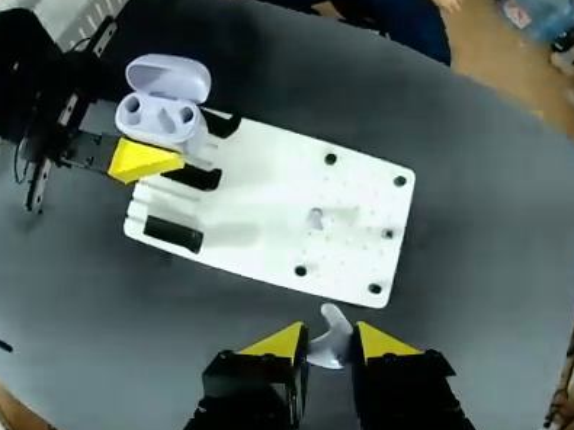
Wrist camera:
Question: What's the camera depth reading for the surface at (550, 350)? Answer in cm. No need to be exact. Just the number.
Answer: 31

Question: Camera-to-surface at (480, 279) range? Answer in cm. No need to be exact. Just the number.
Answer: 32

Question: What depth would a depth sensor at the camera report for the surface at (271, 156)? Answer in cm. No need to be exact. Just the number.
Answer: 32

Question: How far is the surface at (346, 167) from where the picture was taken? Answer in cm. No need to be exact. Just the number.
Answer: 32

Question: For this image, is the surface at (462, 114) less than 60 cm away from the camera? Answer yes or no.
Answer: Yes.

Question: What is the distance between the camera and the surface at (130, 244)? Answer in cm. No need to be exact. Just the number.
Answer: 31

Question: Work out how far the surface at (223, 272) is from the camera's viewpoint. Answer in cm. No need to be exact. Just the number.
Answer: 31

